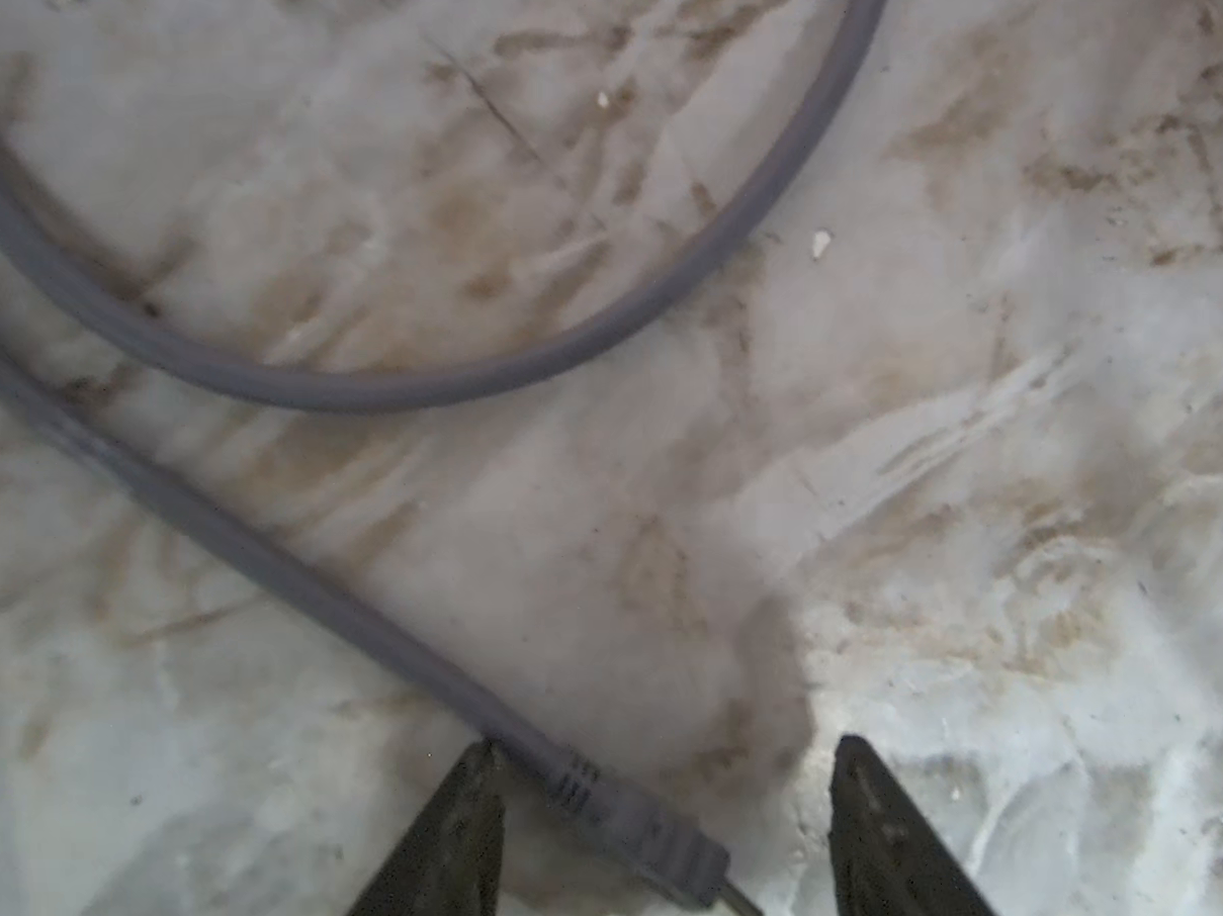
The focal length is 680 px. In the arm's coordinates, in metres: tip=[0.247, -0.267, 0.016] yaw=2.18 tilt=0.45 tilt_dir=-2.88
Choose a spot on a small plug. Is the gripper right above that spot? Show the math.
Small plug: pixel (658, 839)
Going straight down, the gripper lands at: (658, 758)
Gap right in the picture: about 0.000 m
Gap up in the picture: about -0.011 m
Picture right, in the arm's axes = (cos(yaw), sin(yaw)) = (cos(2.18), sin(2.18)) = (-0.572, 0.820)
Picture up, in the arm's axes = (-sin(yaw), cos(yaw)) = (-0.820, -0.572)
Move = gap right * picture right + gap up * picture up = 0.000 * (-0.572, 0.820) + (-0.011) * (-0.820, -0.572) = (0.009, 0.006) m
Goal = tip + move = (0.247, -0.267) + (0.009, 0.006) = (0.256, -0.261) m
Distance to move = sqrt(0.009^2 + 0.006^2) = 0.011 m
Lined up (within 0.02 m)? 0.011 < 0.02, so yes
